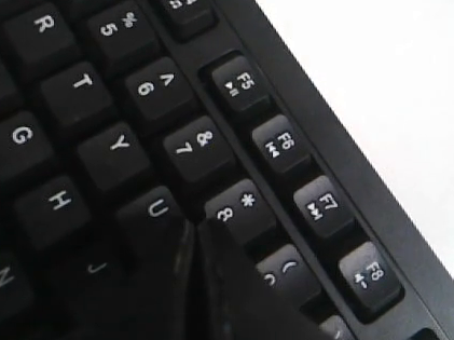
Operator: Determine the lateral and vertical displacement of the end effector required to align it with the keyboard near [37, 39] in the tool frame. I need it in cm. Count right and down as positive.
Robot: -4.0, -4.9
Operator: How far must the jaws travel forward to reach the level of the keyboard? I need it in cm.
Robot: 3.6
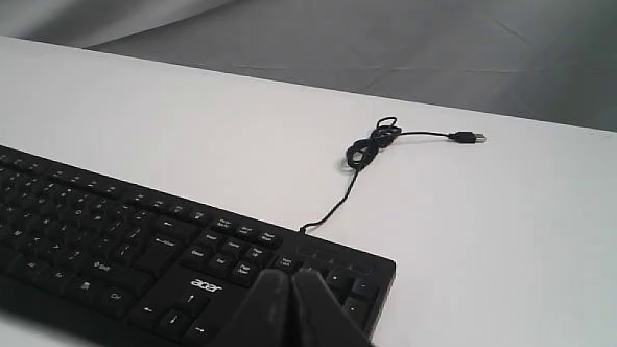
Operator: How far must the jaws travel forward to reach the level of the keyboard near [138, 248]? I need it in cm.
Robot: 24.3
